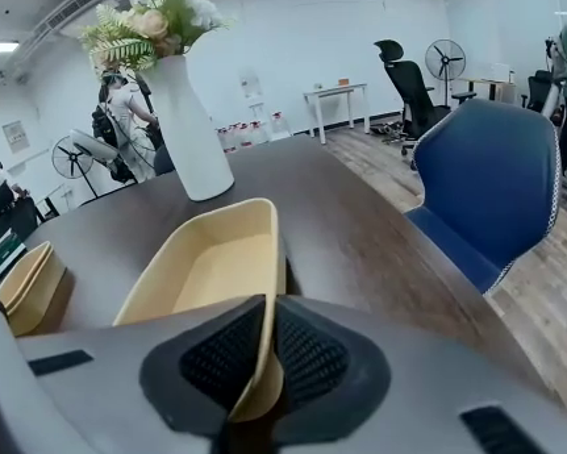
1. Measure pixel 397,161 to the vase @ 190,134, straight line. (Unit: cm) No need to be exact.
210 cm.
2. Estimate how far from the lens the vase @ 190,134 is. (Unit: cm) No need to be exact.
26 cm.
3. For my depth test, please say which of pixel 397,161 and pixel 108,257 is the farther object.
Pixel 397,161.
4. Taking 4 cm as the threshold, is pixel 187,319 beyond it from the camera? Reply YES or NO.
YES.
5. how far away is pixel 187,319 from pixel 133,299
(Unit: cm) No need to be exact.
9 cm.
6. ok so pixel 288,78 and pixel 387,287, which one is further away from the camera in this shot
Pixel 288,78.
